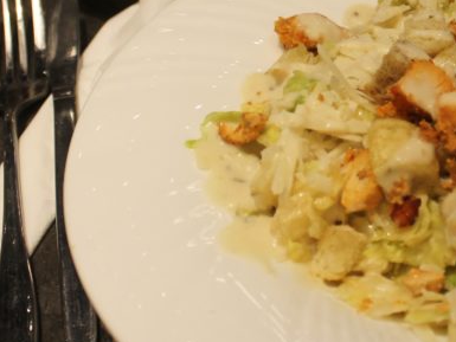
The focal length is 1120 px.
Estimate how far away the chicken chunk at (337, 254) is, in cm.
40.2
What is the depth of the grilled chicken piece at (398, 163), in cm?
41.0
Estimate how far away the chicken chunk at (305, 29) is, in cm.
47.3
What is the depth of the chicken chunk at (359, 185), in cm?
41.4
